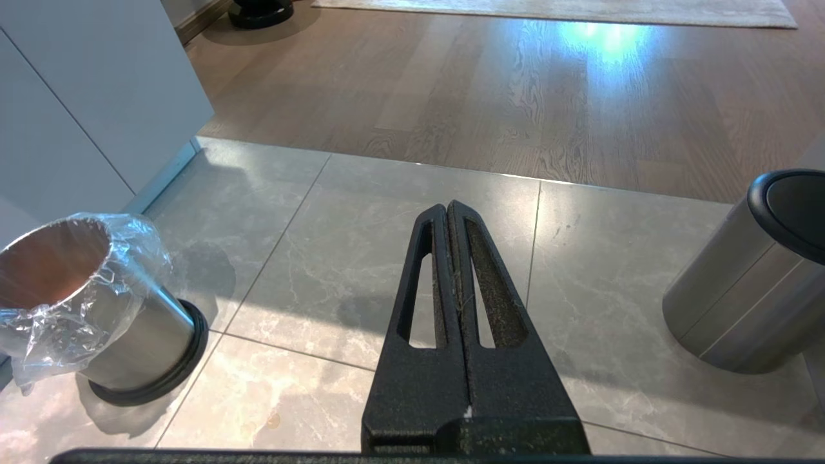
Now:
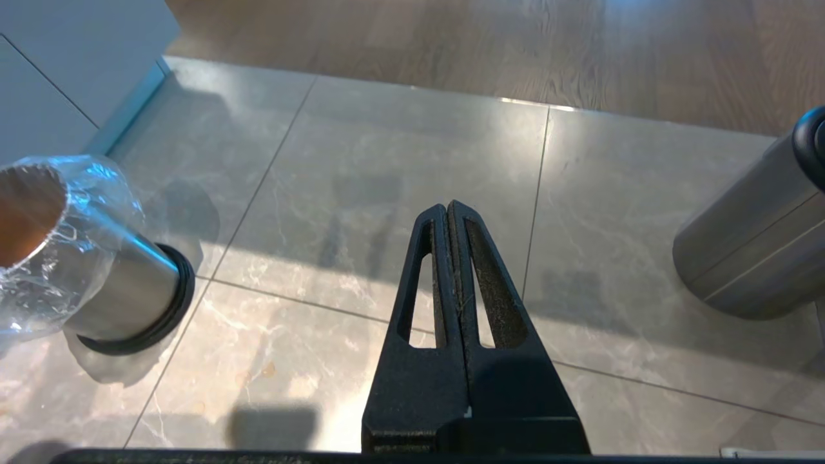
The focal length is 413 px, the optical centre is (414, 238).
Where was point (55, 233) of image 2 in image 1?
[97, 275]
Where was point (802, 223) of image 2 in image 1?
[769, 273]
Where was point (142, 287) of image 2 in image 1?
[160, 335]
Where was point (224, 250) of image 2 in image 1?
[238, 306]
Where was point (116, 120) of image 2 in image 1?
[150, 188]
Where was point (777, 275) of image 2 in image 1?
[758, 325]
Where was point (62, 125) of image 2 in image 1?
[104, 190]
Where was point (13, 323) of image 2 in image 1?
[47, 357]
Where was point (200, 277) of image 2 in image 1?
[213, 331]
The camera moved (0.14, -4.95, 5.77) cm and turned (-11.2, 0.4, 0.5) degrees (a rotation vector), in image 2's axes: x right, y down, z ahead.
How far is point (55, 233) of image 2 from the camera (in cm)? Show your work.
Match in image 1: (97, 275)
Lens distortion: small
Corrected for the turn = (97, 275) rotated by (11.2, -0.4, -0.5) degrees = (92, 197)
Parallax in x = 92 - 55 = 37 px
Pixels from centre = 92 - 414 = -322 px
Depth = (focal length × move right - pixels from centre × move ahead) / parallax = (413 × 0.14 - (-322) × 5.77) / 37 = (57.82 - (-1857.94)) / 37 = 1915.76 / 37 = 51.8 cm
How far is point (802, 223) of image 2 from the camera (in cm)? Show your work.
Match in image 1: (769, 273)
Lens distortion: small
Corrected for the turn = (769, 273) rotated by (11.2, -0.4, -0.5) degrees = (765, 189)
Parallax in x = 765 - 802 = -37 px
Pixels from centre = 765 - 414 = 351 px
Depth = (focal length × move right - pixels from centre × move ahead) / parallax = (413 × 0.14 - 351 × 5.77) / (-37) = (57.82 - 2025.27) / (-37) = -1967.45 / (-37) = 53.2 cm
